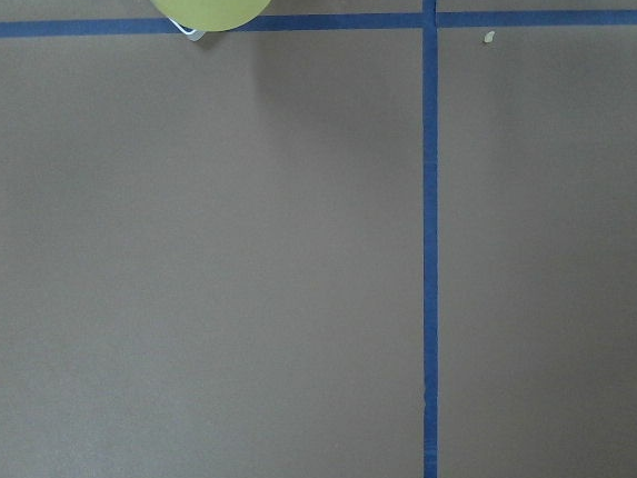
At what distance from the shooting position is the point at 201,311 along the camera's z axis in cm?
36.5

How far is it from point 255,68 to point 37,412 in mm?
289

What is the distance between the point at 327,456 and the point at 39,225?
0.854 ft

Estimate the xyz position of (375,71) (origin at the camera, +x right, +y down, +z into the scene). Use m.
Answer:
(0.038, -0.112, 0.348)

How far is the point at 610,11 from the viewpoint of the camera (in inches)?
13.50

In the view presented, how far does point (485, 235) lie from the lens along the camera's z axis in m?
0.36

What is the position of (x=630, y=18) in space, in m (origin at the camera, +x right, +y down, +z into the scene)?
(0.209, -0.148, 0.343)

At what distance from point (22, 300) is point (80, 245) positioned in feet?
0.19

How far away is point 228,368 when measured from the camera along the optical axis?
368 mm

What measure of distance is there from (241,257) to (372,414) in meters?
0.15

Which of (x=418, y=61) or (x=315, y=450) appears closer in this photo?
(x=418, y=61)

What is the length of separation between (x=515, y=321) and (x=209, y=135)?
24.9 cm

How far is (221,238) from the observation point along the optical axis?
360mm

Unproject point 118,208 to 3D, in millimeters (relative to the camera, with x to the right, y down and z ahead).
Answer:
(-138, -21, 359)

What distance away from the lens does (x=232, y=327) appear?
0.36m

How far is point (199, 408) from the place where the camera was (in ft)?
1.22

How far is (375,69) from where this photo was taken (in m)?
0.35

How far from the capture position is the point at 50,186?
358mm

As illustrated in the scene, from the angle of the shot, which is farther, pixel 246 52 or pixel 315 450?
pixel 315 450

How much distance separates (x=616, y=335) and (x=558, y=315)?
45 mm
